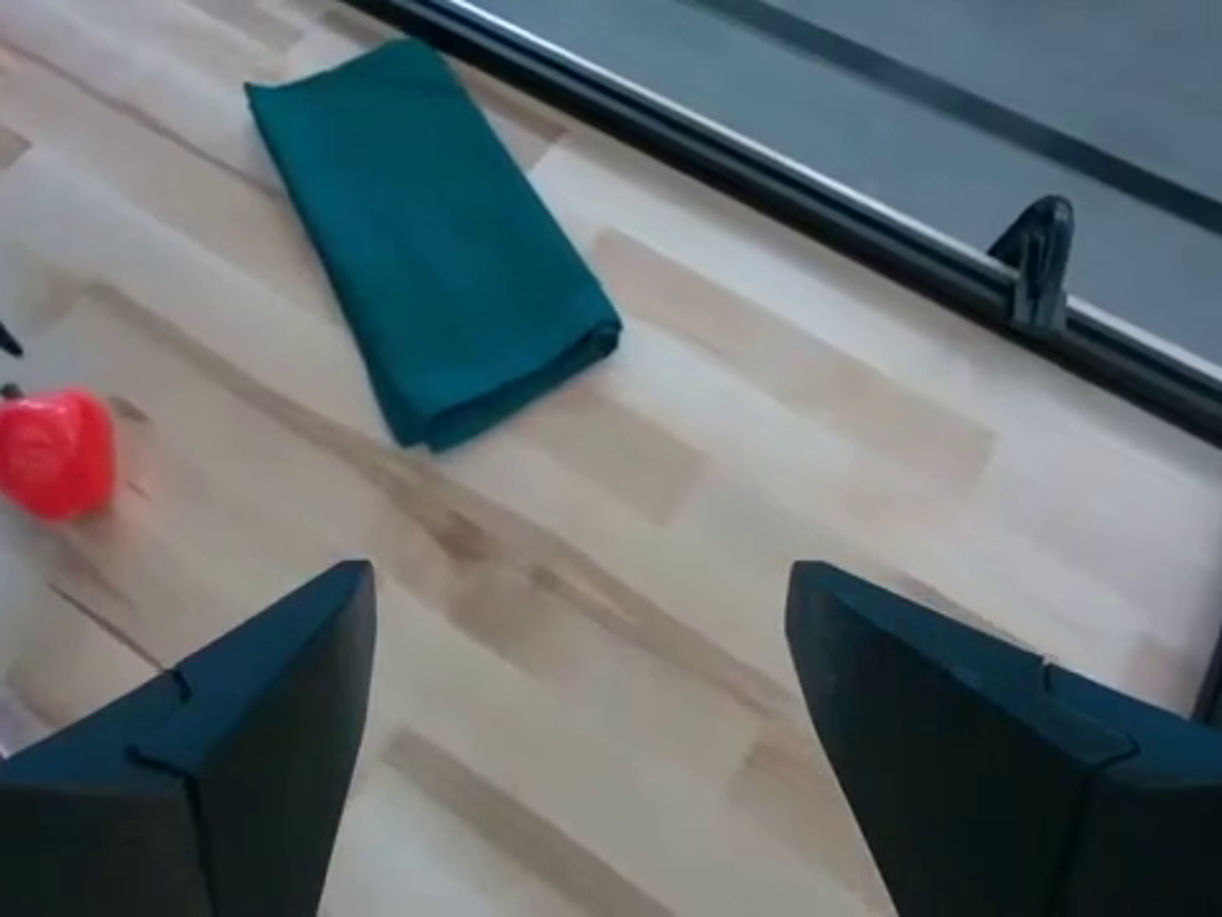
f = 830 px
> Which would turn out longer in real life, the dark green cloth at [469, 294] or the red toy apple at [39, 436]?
The dark green cloth
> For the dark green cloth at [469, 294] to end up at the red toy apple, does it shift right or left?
Left
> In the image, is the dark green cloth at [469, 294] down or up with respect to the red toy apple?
Up
